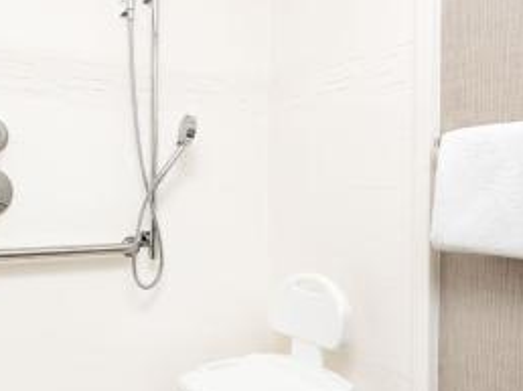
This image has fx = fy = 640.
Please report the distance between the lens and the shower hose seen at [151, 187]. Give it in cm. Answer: 208.1
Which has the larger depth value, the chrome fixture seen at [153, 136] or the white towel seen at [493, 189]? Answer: chrome fixture
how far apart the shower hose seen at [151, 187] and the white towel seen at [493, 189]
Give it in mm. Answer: 1027
